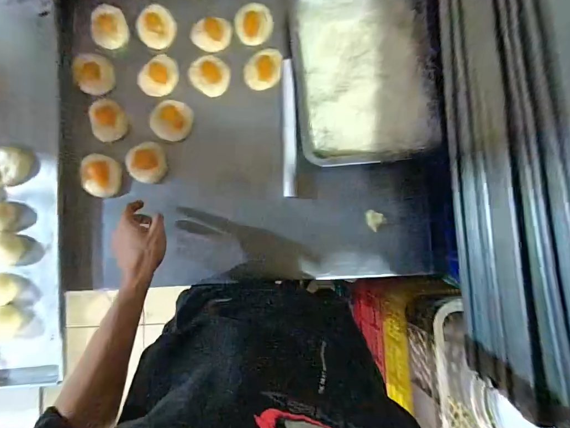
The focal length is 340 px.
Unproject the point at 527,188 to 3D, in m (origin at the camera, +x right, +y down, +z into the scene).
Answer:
(0.269, -0.029, 0.412)

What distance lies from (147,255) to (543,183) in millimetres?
487

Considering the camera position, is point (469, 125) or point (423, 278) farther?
point (423, 278)

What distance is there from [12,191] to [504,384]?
2.709ft

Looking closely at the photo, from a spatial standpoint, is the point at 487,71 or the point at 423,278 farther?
the point at 423,278

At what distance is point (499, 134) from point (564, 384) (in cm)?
28.1

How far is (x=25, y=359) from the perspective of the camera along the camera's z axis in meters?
0.563

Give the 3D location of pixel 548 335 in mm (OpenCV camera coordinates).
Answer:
(278, 129, 394)

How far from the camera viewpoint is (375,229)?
64.2 centimetres

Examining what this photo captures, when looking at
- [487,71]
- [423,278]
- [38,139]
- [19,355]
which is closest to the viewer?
[487,71]

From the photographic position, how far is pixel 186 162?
1.973 feet

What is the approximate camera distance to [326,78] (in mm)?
642

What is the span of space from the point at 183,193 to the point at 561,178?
0.520 m

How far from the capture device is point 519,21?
0.418 meters

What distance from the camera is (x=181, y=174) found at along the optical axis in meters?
0.607

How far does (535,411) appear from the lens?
1.340ft

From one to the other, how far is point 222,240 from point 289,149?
20.6cm

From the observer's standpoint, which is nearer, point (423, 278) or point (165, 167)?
point (165, 167)

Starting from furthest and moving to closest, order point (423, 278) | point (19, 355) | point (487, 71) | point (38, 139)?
point (423, 278) → point (38, 139) → point (19, 355) → point (487, 71)

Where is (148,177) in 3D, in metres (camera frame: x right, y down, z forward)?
(-0.254, -0.068, 0.601)

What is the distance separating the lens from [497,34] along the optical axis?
0.450 meters

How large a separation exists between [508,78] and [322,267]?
0.386 metres

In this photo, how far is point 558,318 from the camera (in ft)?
1.258
